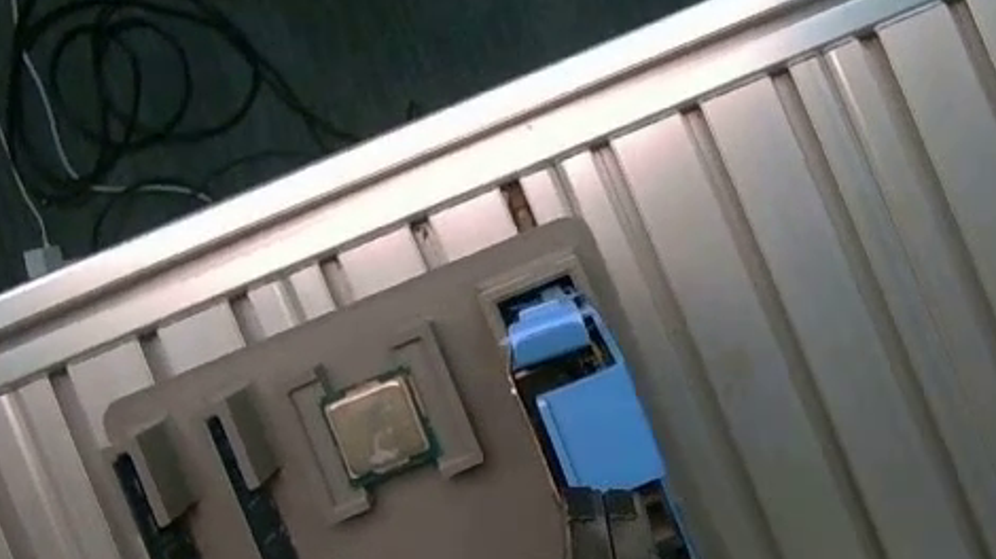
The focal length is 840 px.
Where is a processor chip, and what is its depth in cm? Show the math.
Location: (374, 420)
Edges: (361, 383), (395, 472)
Span in the image = sqrt((395 - 361)**2 + (472 - 383)**2) = 95 px
True span ~ 3.7 cm
Depth = focal length * true span / span in the image = 840 * 3.7 / 95 = 32.7 cm
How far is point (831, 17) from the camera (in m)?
0.35
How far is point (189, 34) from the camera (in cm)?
119.2
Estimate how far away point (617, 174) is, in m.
0.35
